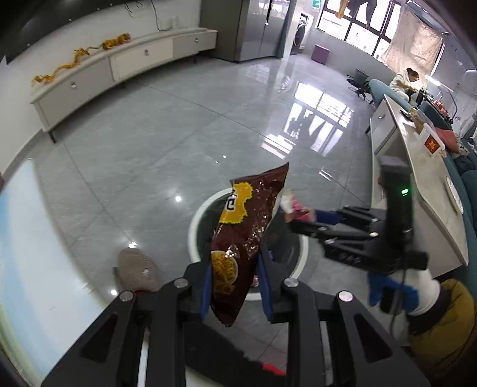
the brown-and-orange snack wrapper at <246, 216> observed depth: 11.0 centimetres
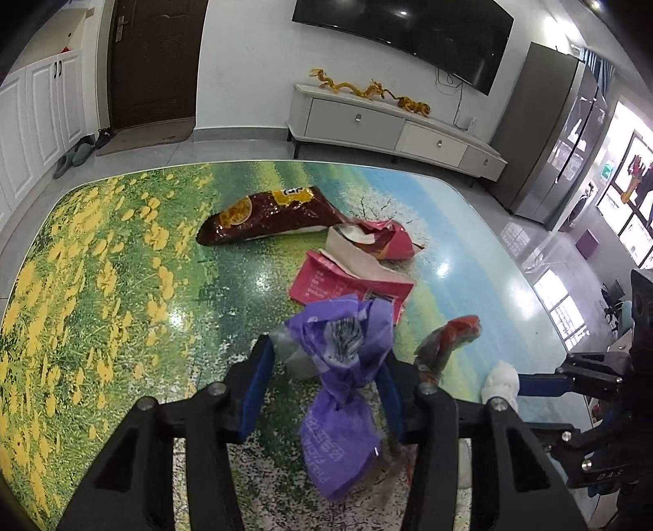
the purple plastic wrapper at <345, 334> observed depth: 10.4 centimetres
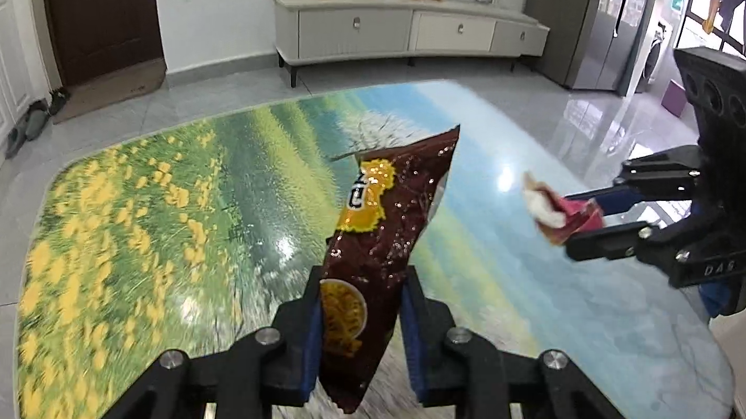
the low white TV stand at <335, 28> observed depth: 133.7 centimetres
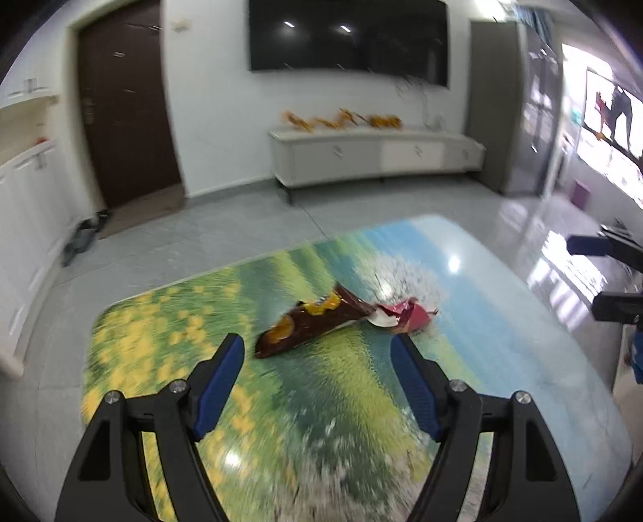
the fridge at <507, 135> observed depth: 138.1 centimetres
